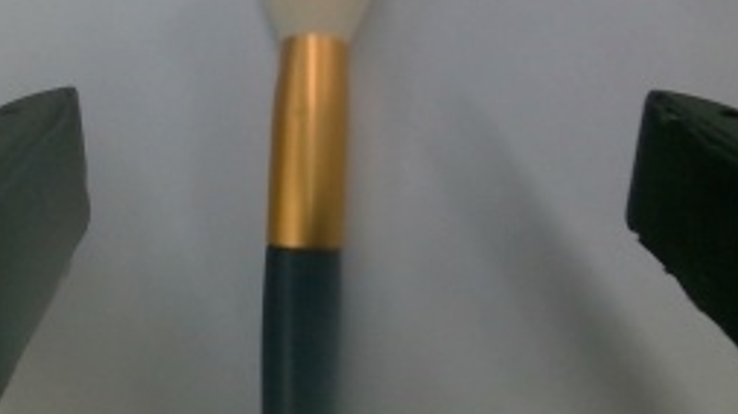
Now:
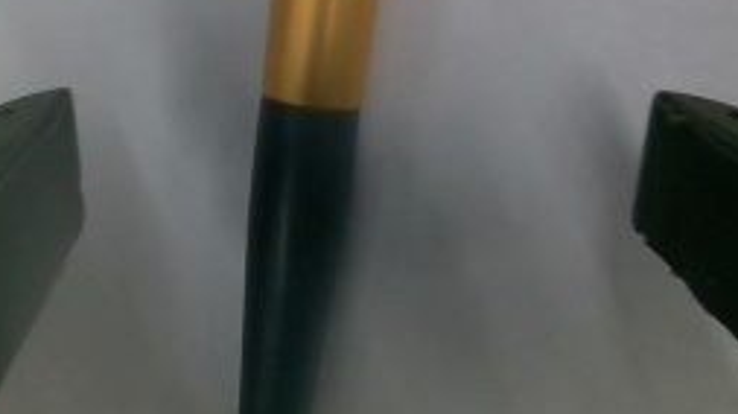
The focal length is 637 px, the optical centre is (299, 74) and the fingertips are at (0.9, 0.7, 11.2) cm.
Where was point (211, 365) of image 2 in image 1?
out of view
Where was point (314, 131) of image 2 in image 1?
[307, 271]
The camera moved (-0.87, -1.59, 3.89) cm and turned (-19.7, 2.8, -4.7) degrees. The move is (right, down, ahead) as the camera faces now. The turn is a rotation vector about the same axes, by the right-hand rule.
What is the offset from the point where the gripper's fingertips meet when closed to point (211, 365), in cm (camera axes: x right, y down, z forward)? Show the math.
Match in image 1: out of view, so can't triangulate
Depth by eye ≈ 12.1 cm
Right of the camera = (x - centre x) × depth / focal length = (211 - 299) × 12.1 / 637 = -1.7 cm
Down from the camera = (y - centre y) × depth / focal length = (365 - 74) × 12.1 / 637 = 5.5 cm
Offset = (right, down, depth) - fingertips = (-1.7, 5.5, 12.1) - (0.9, 0.7, 11.2) = (-2.6, 4.8, 0.9) cm
Between the fingers? no
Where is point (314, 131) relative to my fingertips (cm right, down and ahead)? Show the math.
Match in image 1: (307, 271)
Lens distortion: small
Without the rotation = (307, 271) rotated by (19.7, -2.8, 4.7) degrees = (269, 45)
Shift in y = 45 - 131 = -86 px
Pixels from centre = 45 - 74 = -29 px
Depth = (focal length × move down - pixels from centre × move ahead) / shift = (637 × (-1.59) - (-29) × 3.89) / (-86) = (-1012.83 - (-112.81)) / (-86) = -900.02 / (-86) = 10.5 cm
Right of the camera = (x - centre x) × depth / focal length = (314 - 299) × 10.5 / 637 = 0.2 cm
Down from the camera = (y - centre y) × depth / focal length = (131 - 74) × 10.5 / 637 = 0.9 cm
Offset = (right, down, depth) - fingertips = (0.2, 0.9, 10.5) - (0.9, 0.7, 11.2) = (-0.7, 0.2, -0.7) cm
Between the fingers? yes
